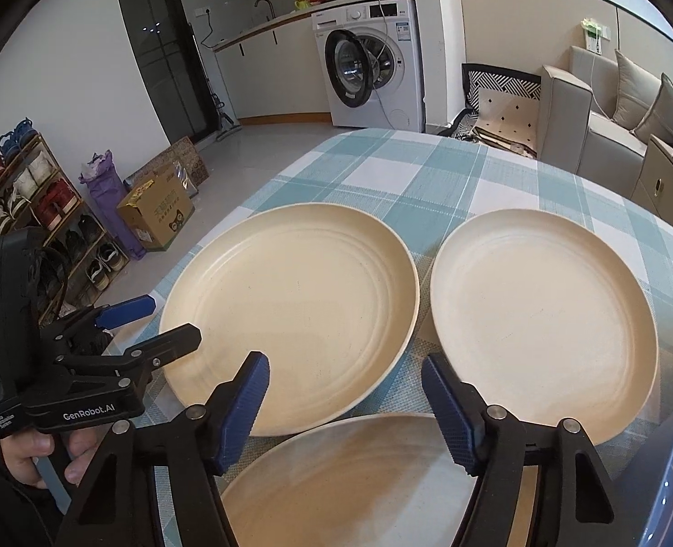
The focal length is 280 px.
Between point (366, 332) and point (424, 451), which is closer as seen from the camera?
point (424, 451)

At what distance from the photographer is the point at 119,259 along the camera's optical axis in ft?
3.637

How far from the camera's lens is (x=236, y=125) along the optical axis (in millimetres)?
2244

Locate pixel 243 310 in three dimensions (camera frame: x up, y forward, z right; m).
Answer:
(-0.029, 0.214, -0.075)

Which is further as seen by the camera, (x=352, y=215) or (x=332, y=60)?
(x=332, y=60)

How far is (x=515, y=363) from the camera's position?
14.5 centimetres

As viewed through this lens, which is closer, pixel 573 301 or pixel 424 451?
pixel 424 451

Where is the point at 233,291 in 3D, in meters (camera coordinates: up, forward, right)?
(-0.015, 0.229, -0.090)

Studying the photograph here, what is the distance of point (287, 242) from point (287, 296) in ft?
0.206

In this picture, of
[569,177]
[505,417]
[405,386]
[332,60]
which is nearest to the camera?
[505,417]

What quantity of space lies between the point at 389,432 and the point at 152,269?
50.23 inches

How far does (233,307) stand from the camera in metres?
0.218

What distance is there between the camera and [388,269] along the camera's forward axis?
0.658 feet

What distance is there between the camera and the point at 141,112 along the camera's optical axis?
1.086m

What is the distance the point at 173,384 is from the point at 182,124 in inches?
98.38

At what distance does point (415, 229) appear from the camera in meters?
0.242

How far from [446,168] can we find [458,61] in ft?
5.065

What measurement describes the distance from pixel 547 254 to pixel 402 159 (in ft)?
0.721

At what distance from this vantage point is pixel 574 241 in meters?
0.178

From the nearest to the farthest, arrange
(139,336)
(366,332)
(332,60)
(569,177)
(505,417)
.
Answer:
(505,417) → (366,332) → (139,336) → (569,177) → (332,60)

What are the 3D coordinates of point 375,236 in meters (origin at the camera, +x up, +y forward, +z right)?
(0.029, 0.217, 0.031)

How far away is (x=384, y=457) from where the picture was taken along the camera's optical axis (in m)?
0.121

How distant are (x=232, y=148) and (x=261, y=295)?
2.059 meters
